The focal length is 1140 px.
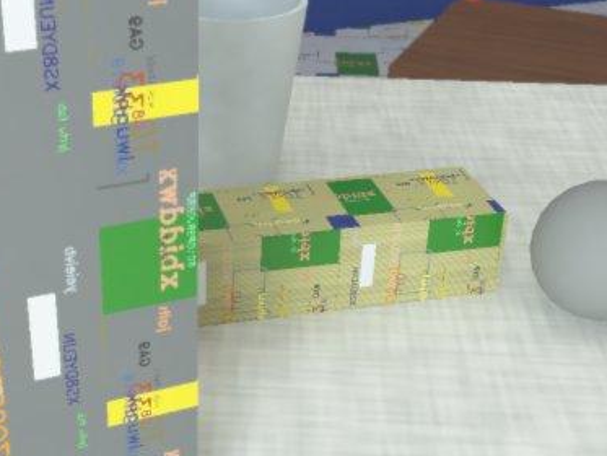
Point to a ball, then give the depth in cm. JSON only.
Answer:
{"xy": [604, 249], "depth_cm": 44.4}

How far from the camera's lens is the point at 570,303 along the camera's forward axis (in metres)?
0.461

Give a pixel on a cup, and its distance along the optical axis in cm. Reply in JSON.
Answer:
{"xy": [244, 77], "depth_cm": 53.6}

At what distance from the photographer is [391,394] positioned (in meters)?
0.424

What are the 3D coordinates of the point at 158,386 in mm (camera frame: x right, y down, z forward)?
(-42, 46, 329)

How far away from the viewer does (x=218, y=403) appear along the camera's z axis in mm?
413

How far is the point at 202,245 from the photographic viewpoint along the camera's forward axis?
0.440m

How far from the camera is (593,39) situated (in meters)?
1.822

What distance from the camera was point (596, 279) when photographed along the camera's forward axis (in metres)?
0.447

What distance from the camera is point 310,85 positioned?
70.5 centimetres

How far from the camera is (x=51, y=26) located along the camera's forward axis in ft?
0.877

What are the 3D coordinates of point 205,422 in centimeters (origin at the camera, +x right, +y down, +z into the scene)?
(-3.5, 7.0, 40.3)

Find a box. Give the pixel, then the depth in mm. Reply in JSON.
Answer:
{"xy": [49, 188], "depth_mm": 285}
